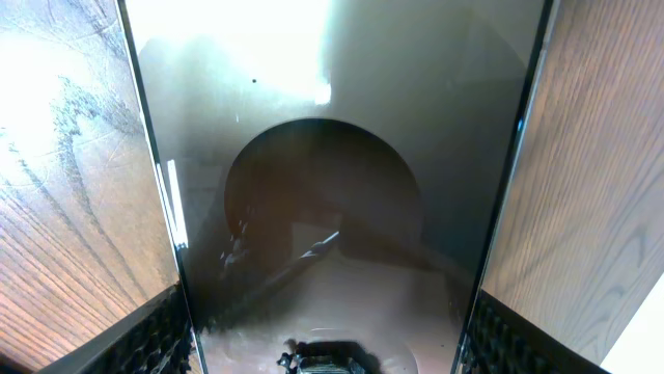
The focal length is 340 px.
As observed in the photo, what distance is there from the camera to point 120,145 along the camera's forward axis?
0.622 feet

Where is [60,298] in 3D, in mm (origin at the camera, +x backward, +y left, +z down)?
(-242, 198, 80)

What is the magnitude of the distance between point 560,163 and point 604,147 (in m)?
0.044

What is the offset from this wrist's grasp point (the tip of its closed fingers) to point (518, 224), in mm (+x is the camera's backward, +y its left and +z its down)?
(-238, -184, 4)

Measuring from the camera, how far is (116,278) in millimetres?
244

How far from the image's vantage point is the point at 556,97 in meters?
0.250

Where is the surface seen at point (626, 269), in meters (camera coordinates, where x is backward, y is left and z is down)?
(-0.466, -0.408, 0.115)

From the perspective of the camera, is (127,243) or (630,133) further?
(630,133)

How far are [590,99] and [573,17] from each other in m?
0.076

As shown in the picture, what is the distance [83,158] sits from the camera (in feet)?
0.617

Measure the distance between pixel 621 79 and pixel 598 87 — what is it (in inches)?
0.81

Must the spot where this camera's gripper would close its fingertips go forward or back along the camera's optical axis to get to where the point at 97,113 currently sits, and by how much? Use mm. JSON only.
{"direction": "forward", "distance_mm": 81}

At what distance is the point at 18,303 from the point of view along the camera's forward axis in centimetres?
23.5

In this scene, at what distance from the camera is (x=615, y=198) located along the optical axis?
0.353m

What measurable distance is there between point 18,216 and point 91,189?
45 mm

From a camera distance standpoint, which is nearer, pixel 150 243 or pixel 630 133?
pixel 150 243

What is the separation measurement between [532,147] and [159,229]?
292 millimetres

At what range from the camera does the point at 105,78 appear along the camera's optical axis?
168 mm

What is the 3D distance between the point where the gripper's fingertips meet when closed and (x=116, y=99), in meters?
0.160

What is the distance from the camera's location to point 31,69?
15.8cm

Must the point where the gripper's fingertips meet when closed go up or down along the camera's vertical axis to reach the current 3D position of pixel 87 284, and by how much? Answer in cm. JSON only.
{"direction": "down", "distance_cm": 3.6}

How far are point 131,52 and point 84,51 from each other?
0.021 metres

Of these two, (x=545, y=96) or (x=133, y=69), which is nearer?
(x=133, y=69)

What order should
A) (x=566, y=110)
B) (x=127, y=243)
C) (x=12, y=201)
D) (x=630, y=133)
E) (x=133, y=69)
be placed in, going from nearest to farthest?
(x=133, y=69), (x=12, y=201), (x=127, y=243), (x=566, y=110), (x=630, y=133)

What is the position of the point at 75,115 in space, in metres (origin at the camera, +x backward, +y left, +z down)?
(-0.174, 0.135, -0.037)

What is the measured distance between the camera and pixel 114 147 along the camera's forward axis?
189 millimetres

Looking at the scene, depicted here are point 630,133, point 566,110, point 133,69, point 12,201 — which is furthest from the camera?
point 630,133
